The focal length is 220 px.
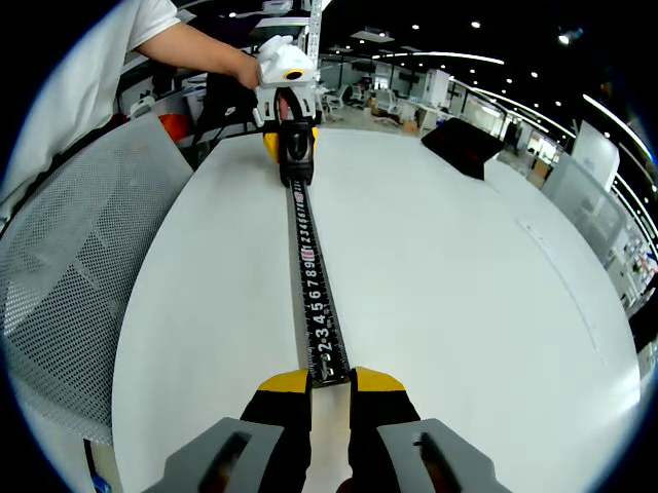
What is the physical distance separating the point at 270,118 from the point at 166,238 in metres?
0.234

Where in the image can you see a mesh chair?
(73, 247)

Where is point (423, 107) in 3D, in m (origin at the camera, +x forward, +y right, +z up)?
(3.298, 1.834, 3.108)

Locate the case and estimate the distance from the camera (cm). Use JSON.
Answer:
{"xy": [297, 143], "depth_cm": 25.0}

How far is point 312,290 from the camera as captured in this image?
6.37 inches

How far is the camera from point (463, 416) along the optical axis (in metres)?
0.106

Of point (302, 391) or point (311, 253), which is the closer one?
point (302, 391)

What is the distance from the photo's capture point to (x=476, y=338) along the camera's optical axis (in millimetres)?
149

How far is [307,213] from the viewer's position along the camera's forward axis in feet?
0.745

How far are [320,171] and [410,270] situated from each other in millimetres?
216

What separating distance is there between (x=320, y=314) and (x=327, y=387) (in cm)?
5.0

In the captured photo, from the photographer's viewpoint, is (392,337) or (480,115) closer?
(392,337)

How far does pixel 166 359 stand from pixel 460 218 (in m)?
0.365

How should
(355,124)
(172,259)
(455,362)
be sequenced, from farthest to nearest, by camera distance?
(355,124) → (172,259) → (455,362)

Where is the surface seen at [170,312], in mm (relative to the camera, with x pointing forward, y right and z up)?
(140, -133, -42)

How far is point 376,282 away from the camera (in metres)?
0.182

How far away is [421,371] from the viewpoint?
0.432 feet

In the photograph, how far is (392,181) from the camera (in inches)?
12.44

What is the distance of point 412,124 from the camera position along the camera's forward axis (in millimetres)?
3450
